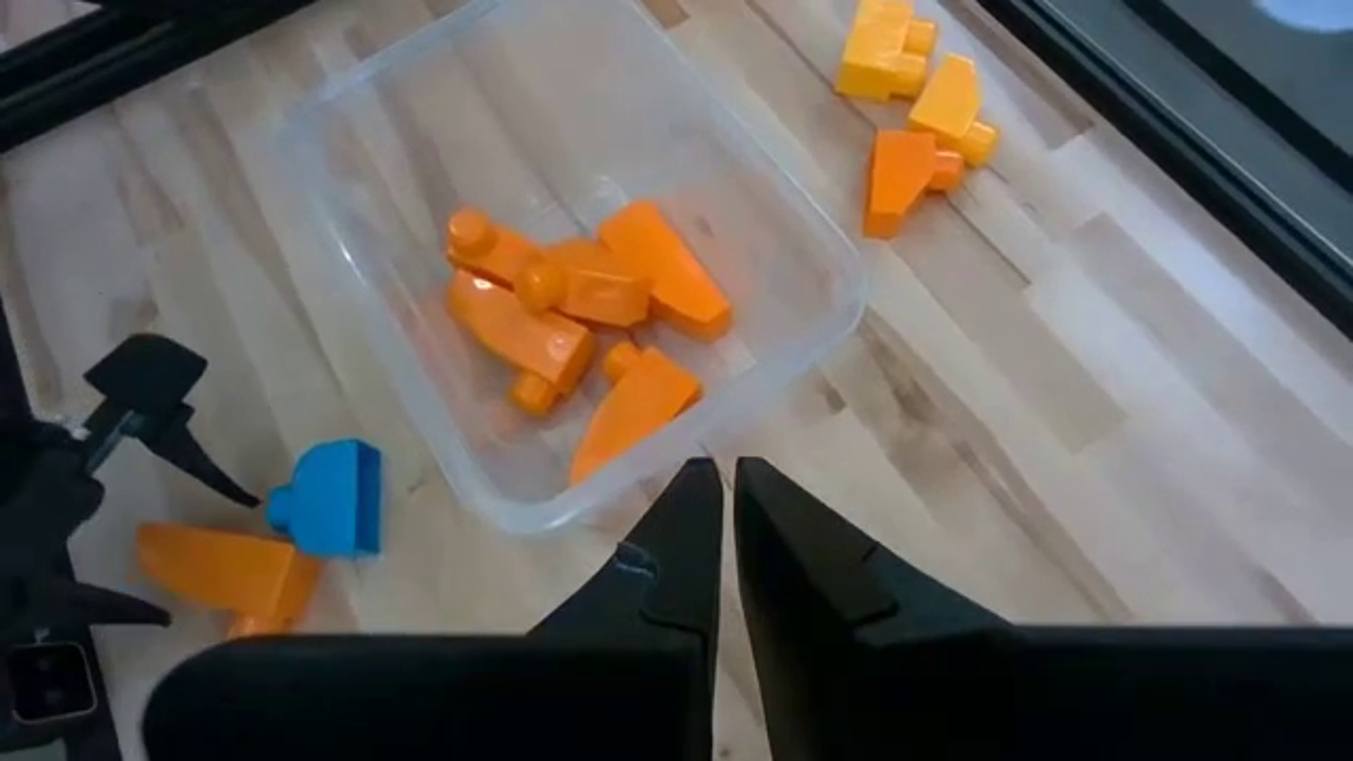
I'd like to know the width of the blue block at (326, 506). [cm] 5.9 cm
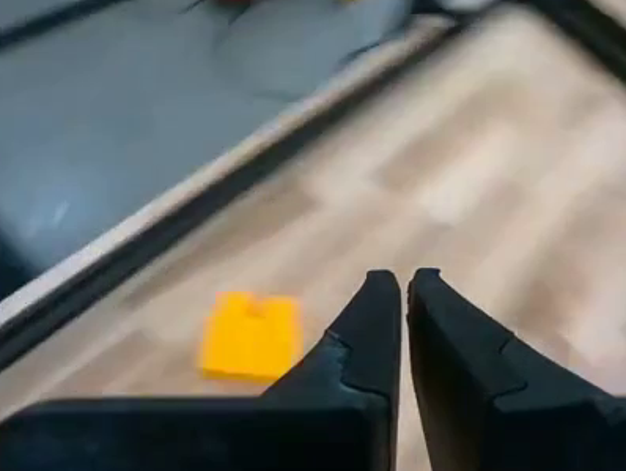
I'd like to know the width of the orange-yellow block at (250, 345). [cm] 6.4 cm
